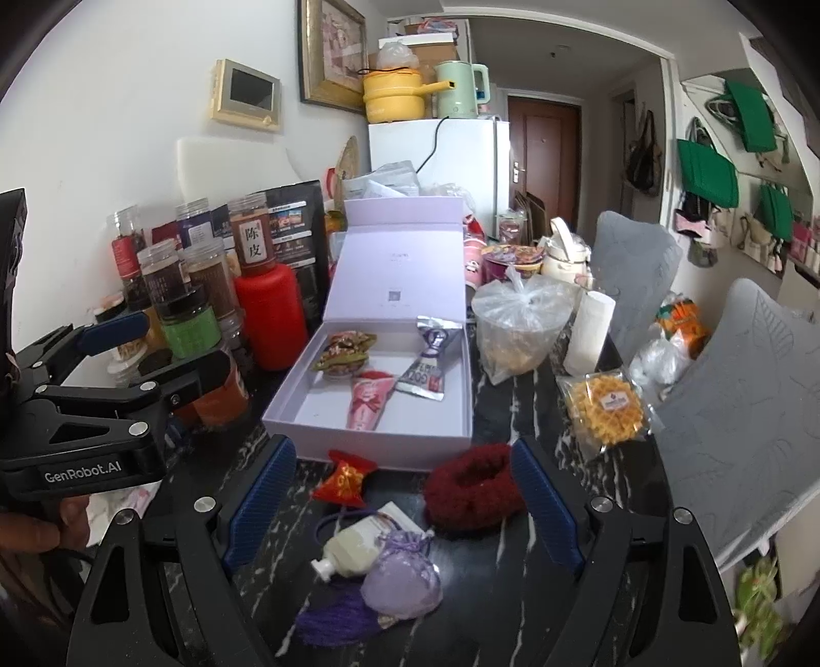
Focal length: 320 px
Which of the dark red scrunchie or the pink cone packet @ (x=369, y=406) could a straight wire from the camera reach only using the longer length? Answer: The pink cone packet
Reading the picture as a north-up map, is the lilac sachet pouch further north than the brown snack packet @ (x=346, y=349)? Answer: No
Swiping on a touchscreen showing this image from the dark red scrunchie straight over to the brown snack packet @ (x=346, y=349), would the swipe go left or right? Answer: Left
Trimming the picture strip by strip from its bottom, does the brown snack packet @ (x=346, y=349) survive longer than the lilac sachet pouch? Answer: Yes
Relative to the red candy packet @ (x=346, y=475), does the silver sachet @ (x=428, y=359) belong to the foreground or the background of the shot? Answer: The background
